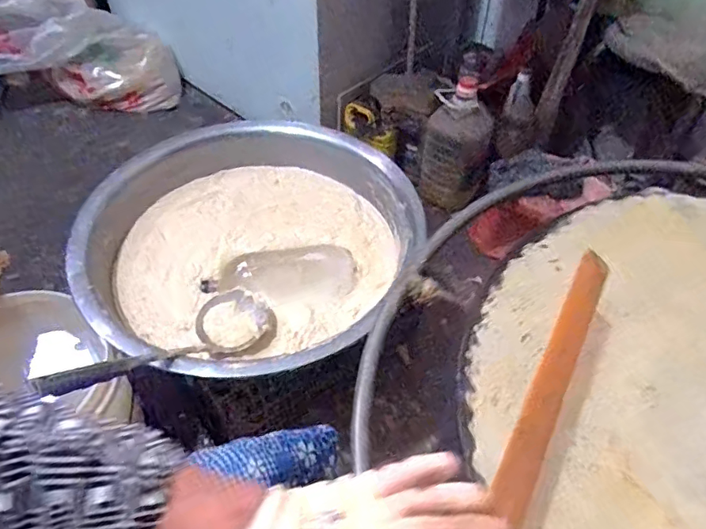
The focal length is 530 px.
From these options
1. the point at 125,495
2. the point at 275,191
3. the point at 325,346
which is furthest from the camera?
the point at 275,191

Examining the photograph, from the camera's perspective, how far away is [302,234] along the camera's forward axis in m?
0.923

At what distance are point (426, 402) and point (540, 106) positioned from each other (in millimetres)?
953

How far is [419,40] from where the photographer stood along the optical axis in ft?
4.634

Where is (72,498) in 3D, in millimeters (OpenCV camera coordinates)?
(-163, 136, 309)

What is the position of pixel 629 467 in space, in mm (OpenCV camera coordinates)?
(233, 171, 449)

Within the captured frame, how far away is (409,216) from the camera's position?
0.857 meters

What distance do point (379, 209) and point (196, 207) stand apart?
12.86 inches

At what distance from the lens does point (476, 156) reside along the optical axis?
1.337m

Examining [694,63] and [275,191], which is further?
[694,63]

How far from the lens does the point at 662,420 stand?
1.578ft

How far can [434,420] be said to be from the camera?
1.596ft

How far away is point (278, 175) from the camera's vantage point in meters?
1.015

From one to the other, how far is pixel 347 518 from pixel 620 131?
1.174 m

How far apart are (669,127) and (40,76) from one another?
170.2cm

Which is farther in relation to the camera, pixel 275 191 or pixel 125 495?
pixel 275 191

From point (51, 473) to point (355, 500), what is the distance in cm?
18.3

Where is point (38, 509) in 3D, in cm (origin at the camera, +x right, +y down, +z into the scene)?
(-17.8, 13.9, 30.2)

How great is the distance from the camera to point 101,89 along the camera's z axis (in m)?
1.622

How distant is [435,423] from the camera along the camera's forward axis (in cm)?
48.4

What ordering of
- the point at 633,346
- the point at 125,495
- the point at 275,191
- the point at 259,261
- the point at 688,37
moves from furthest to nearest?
the point at 688,37
the point at 275,191
the point at 259,261
the point at 633,346
the point at 125,495

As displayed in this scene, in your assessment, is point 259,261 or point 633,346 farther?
point 259,261

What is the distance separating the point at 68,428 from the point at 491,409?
0.340 meters
